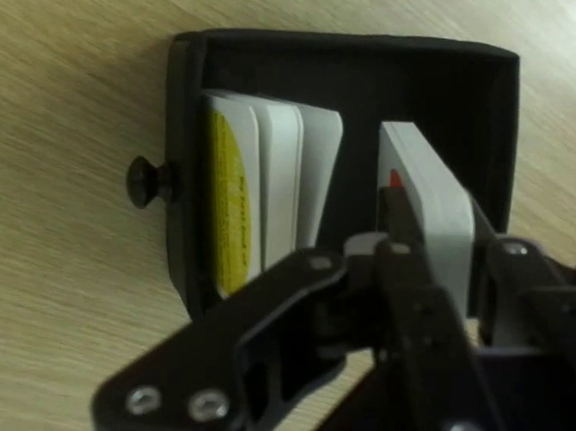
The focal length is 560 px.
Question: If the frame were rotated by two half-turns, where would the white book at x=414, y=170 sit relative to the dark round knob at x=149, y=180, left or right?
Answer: Right

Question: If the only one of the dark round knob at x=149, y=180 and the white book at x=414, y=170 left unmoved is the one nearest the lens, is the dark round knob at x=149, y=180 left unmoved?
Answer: No

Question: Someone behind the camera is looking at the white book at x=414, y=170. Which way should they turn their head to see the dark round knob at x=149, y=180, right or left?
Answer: Left

